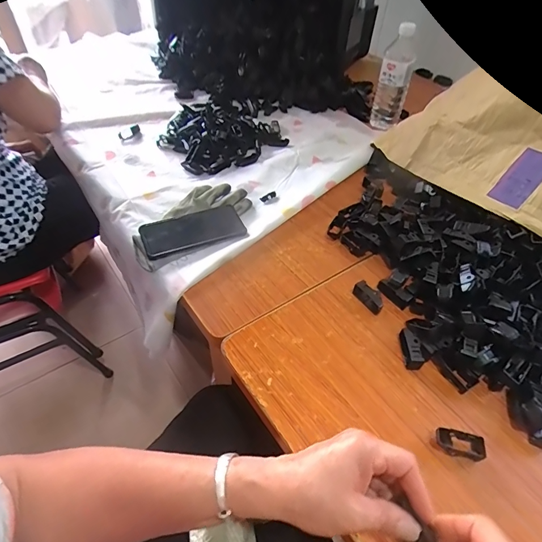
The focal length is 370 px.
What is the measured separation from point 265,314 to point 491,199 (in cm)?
39.9

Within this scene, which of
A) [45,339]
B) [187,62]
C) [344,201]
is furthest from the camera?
[187,62]

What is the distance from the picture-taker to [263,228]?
62.3 centimetres

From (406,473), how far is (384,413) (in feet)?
0.424

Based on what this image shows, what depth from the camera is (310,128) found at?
2.828ft

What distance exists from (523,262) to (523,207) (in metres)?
0.081

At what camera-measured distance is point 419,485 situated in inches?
11.91

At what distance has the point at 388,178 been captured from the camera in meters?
0.723

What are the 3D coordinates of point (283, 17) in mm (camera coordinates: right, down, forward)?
(31, -636, 938)

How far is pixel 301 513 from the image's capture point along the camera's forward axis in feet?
0.929

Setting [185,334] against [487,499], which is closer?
[487,499]

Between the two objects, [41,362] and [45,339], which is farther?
[41,362]

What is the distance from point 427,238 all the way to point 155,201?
1.502 feet

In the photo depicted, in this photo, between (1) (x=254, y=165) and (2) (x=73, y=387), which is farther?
(2) (x=73, y=387)

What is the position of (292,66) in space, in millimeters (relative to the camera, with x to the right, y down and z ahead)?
(55, -515, 941)

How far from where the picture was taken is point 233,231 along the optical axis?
607mm

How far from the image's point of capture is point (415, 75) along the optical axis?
1081 mm

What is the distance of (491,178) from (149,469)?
0.619 m

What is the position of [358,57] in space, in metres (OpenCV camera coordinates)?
(0.270, -0.661, 1.155)

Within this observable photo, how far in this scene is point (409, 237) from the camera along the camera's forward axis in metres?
0.555

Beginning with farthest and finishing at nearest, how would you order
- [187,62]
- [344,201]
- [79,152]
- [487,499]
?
[187,62], [79,152], [344,201], [487,499]

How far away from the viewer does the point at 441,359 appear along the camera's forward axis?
1.544 ft

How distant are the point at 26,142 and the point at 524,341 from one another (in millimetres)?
1067
